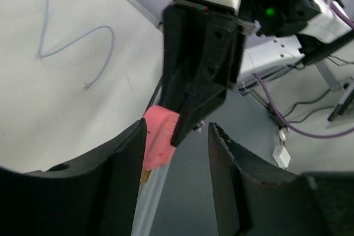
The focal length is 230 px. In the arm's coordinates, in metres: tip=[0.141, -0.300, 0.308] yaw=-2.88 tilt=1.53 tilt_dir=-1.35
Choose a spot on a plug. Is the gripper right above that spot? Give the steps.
Plug: pixel (158, 135)
Going straight down, the gripper lands at: (50, 202)
Offset right in the picture ~ 0.013 m
Offset up in the picture ~ 0.014 m
Picture right, in the arm's axes = (cos(yaw), sin(yaw)) = (cos(-2.88), sin(-2.88)) = (-0.966, -0.259)
Picture up, in the arm's axes = (-sin(yaw), cos(yaw)) = (0.259, -0.966)
Move = offset right * picture right + offset up * picture up = 0.013 * (-0.966, -0.259) + 0.014 * (0.259, -0.966) = (-0.009, -0.017) m
Goal = tip + move = (0.141, -0.300) + (-0.009, -0.017) = (0.132, -0.317) m
Distance to move = sqrt((-0.009)**2 + (-0.017)**2) = 0.019 m
Lined up (within 0.02 m)? 0.019 < 0.02, so yes
